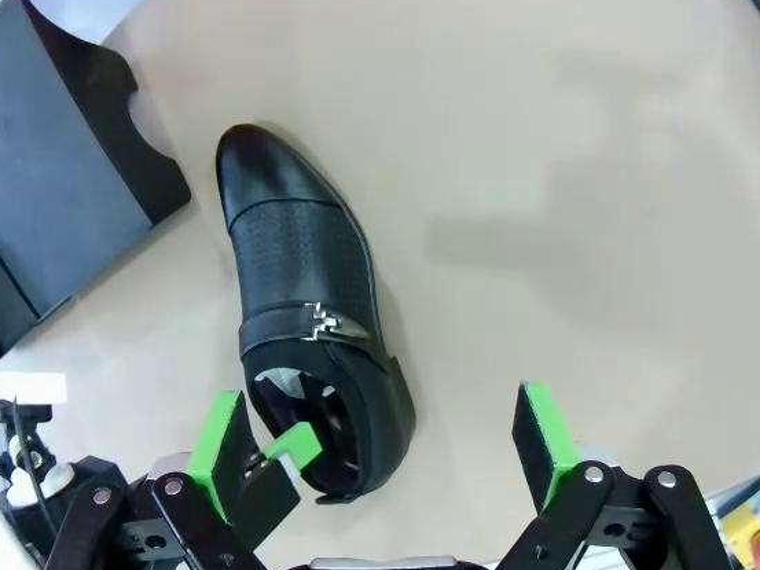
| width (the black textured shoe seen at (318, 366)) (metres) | 0.092 |
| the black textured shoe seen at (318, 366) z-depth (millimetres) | 291 |
